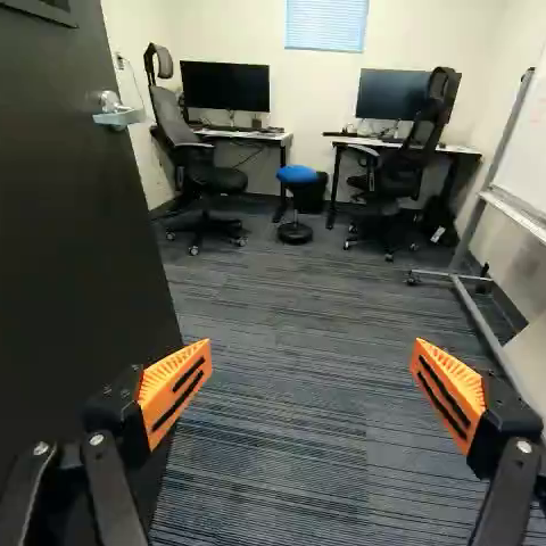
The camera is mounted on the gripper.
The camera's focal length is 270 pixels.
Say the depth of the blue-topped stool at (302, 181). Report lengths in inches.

About 81.5 inches from the camera.

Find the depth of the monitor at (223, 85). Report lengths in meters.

Around 2.472 meters.

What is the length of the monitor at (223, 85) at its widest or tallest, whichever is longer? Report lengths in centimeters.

Approximately 80.0 centimeters.

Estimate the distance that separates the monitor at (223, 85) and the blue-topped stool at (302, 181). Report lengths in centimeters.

About 132.9 centimeters, straight-line.

